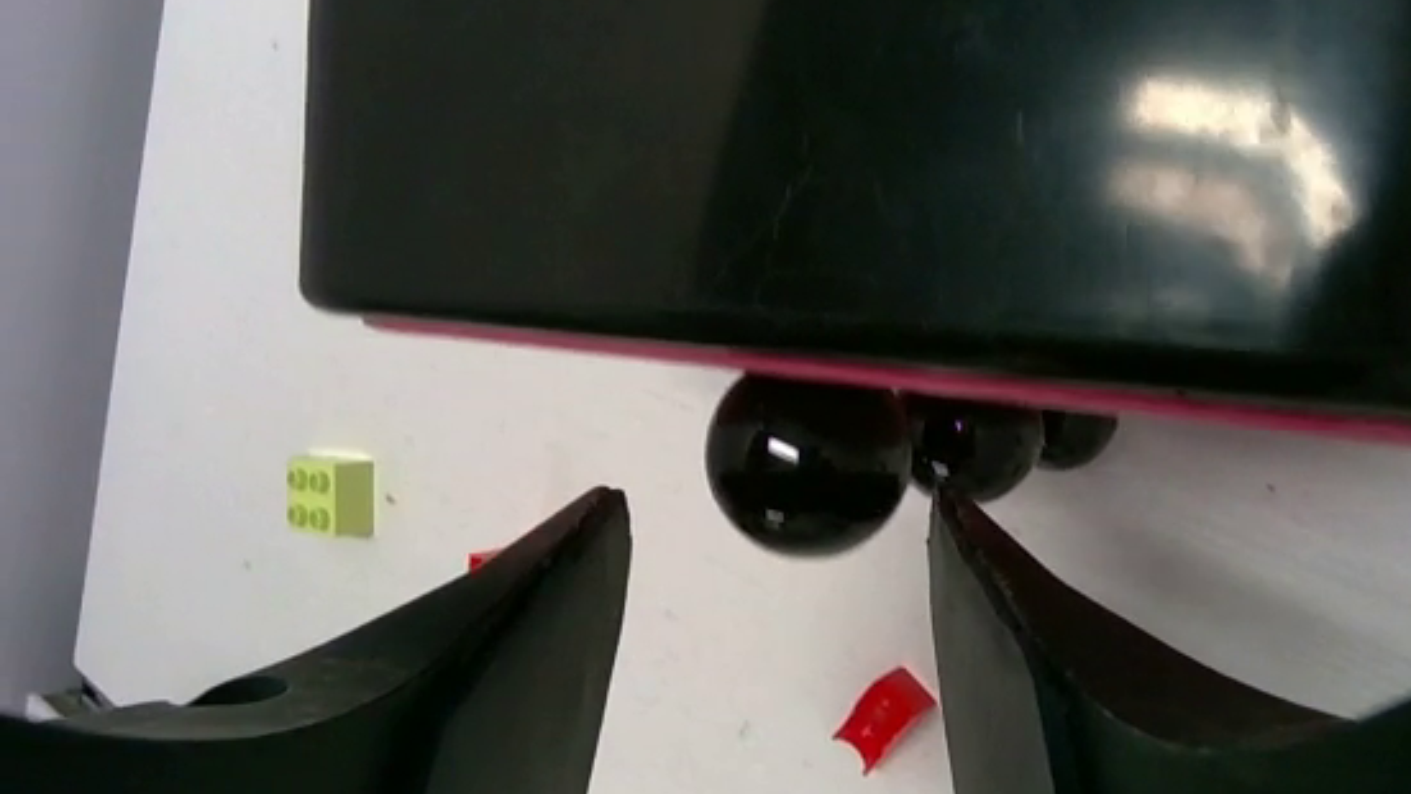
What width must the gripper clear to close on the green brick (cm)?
~3.8 cm
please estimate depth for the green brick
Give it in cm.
~43.1 cm
